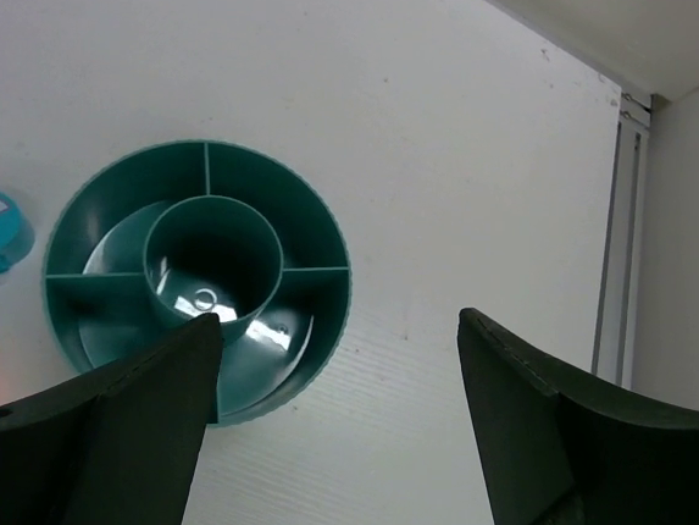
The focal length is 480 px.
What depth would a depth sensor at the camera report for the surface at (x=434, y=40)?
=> 47.3 cm.
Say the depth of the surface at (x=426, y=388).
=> 36.4 cm.
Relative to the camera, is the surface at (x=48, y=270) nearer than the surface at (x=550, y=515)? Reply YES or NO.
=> NO.
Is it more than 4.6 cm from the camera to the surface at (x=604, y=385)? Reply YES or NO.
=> YES.
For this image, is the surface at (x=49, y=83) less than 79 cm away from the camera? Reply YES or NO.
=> YES.
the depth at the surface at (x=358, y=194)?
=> 39.2 cm.
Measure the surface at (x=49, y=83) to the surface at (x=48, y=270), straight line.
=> 18.9 cm.
